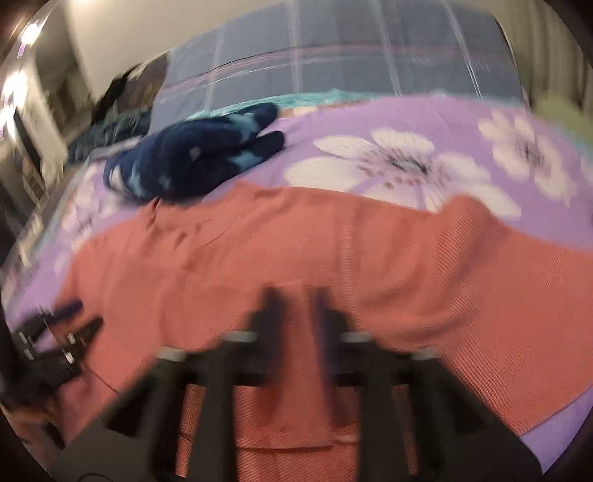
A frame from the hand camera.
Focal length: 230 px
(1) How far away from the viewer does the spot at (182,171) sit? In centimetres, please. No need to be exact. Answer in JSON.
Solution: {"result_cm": 21}
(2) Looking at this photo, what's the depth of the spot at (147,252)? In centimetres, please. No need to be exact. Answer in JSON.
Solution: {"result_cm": 18}
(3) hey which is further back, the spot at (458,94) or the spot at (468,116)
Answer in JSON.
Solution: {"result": "spot at (458,94)"}
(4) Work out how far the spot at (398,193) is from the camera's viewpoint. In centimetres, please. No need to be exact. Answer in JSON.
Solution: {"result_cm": 16}
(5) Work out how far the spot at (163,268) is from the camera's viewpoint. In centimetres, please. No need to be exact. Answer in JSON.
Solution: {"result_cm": 17}
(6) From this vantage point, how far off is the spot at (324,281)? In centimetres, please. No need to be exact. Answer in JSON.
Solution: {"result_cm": 13}
